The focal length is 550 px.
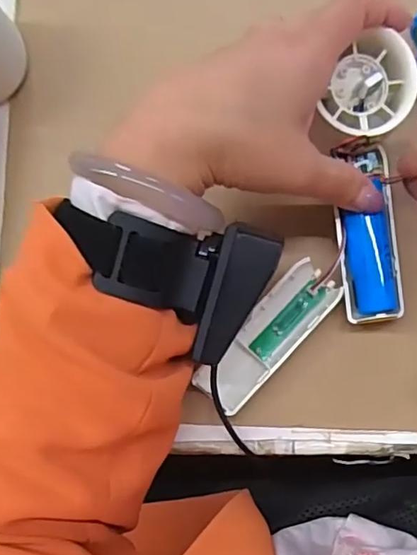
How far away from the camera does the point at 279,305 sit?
319 mm

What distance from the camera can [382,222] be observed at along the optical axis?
1.005ft

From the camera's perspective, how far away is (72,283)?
9.71 inches

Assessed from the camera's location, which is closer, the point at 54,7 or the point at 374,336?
the point at 374,336

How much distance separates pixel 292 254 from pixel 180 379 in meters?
0.11

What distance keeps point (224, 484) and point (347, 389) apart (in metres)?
0.12

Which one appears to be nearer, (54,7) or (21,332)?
(21,332)

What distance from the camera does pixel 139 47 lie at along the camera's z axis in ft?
1.34

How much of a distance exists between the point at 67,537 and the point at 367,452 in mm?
170

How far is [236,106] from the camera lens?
251mm

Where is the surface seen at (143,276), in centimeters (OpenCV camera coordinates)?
(-2.7, 0.1, 24.9)

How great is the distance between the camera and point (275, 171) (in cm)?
26.4

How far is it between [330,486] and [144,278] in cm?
24.1

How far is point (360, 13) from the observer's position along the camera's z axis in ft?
0.92

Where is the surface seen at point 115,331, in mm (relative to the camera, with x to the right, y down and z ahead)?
(-40, 25, 252)

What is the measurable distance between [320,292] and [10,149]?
20.7 cm

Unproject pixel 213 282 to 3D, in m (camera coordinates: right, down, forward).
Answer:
(0.003, 0.004, 0.269)

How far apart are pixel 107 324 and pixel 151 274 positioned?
0.096 feet

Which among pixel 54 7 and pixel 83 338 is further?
pixel 54 7

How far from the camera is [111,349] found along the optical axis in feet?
0.83

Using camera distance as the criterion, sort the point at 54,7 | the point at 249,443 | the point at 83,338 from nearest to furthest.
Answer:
the point at 83,338
the point at 249,443
the point at 54,7

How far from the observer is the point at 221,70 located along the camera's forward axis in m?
0.26

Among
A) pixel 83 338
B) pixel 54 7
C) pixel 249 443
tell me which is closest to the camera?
pixel 83 338
